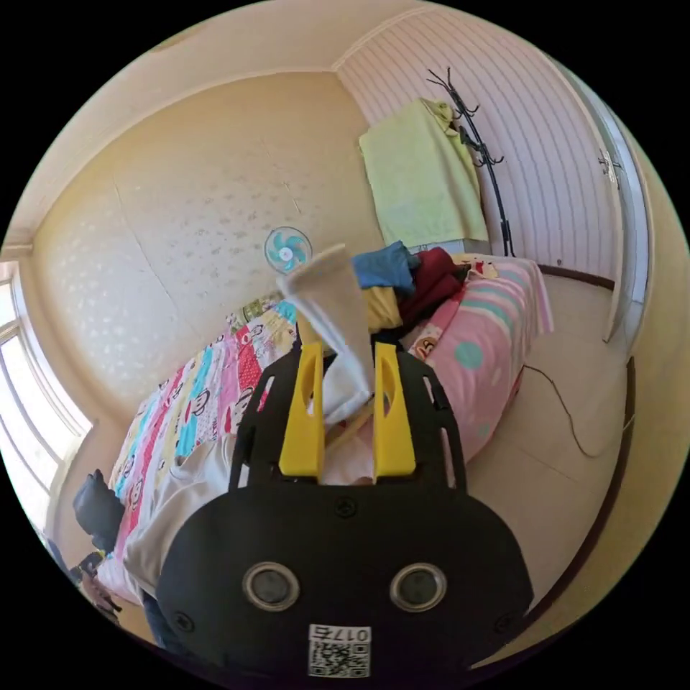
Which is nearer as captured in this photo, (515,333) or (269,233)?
(515,333)

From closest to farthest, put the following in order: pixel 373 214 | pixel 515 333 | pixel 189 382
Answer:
pixel 515 333 → pixel 189 382 → pixel 373 214

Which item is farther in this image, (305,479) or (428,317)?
(428,317)

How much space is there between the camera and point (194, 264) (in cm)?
127.4

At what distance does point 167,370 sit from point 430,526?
2.096 meters

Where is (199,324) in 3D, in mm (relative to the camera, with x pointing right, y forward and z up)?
(-1237, 1439, 229)

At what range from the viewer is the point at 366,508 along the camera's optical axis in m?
0.044

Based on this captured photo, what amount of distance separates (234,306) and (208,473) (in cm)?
147.2

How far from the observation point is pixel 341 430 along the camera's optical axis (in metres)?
0.367

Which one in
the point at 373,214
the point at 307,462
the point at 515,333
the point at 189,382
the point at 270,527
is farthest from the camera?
the point at 373,214

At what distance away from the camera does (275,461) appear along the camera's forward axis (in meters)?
0.061

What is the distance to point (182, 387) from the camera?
1.006m

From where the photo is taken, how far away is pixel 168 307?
1.261m

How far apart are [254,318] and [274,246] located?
57.5cm

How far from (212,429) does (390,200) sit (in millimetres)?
2173

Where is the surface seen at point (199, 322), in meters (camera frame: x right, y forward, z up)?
(-1.233, 1.433, 0.247)

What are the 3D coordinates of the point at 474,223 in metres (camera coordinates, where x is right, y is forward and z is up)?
(1.023, 1.235, 1.020)

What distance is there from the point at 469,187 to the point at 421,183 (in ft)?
1.282

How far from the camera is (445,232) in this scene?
4.495ft

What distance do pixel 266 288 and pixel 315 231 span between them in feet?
2.262

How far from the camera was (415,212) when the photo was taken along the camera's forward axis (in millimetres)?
1470

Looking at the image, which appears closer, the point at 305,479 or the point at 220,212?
the point at 305,479

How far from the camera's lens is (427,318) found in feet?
1.647
